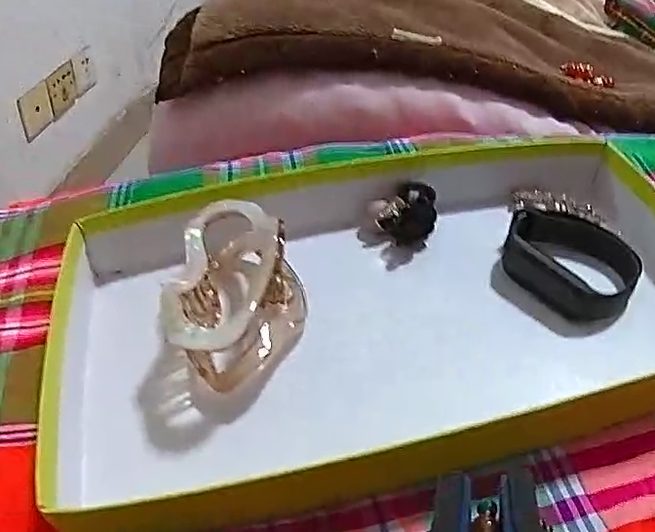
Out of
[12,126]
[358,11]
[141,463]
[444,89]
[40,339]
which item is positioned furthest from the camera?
[12,126]

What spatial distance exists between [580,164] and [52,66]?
1.094 metres

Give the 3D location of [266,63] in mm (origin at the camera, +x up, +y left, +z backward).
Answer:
(161, 55, -463)

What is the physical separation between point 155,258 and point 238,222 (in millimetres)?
54

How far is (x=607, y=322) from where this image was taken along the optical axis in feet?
0.788

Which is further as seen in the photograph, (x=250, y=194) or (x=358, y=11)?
(x=358, y=11)

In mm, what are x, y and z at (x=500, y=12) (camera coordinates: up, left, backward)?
(272, -167, -576)

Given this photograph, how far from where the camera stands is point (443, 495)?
4.14 inches

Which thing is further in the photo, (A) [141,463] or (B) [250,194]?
(B) [250,194]

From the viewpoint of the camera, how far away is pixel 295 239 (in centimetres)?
29.5

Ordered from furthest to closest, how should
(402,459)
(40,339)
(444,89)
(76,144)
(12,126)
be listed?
1. (76,144)
2. (12,126)
3. (444,89)
4. (40,339)
5. (402,459)

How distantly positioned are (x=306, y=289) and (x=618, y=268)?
0.481ft

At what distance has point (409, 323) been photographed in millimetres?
247

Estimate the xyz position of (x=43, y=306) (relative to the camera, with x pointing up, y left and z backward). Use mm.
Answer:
(-16, 144, -276)

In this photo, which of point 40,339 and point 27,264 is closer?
point 40,339

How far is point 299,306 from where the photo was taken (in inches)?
9.88

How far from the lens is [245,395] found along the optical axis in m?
0.228

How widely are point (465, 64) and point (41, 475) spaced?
0.406 metres

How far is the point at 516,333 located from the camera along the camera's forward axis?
239 mm

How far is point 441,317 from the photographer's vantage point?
249 millimetres

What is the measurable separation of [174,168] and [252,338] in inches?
13.87

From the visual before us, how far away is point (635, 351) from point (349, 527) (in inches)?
5.53

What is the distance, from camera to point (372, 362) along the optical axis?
0.768 feet
